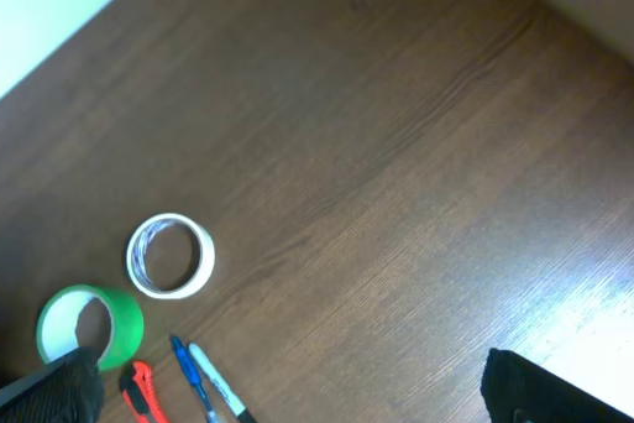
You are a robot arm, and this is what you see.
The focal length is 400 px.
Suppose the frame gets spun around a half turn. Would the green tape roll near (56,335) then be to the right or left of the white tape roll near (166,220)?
Right.
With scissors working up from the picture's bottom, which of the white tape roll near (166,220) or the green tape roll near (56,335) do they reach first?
The green tape roll.
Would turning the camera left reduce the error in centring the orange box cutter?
Yes.
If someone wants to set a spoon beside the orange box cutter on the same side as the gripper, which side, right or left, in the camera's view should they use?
Right.
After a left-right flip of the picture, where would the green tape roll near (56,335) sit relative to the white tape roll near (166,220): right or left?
Right.
